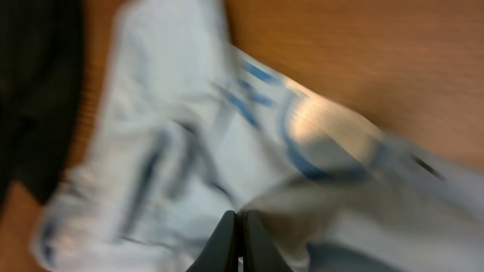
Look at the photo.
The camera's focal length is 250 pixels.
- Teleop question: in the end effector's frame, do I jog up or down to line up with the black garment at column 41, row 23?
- up
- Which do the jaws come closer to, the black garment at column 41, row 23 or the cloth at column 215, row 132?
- the cloth
